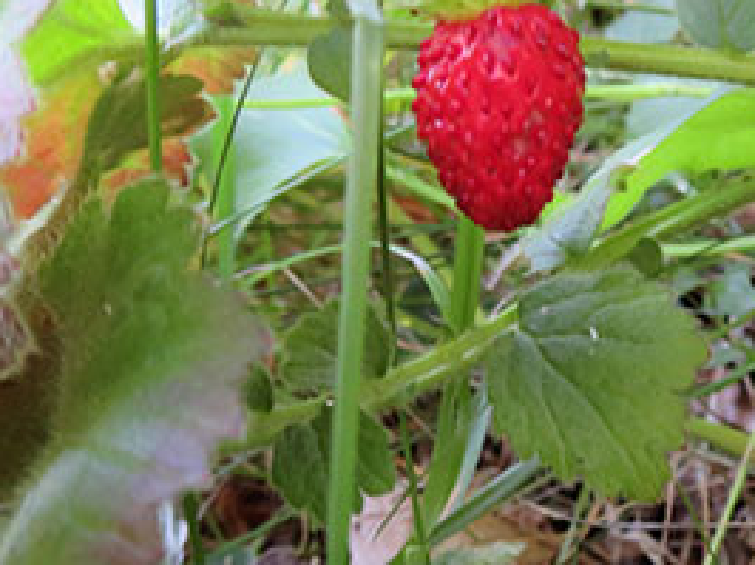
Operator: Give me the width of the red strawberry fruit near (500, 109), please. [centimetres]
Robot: 1.2
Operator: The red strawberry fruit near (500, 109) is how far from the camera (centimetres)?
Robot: 13.4
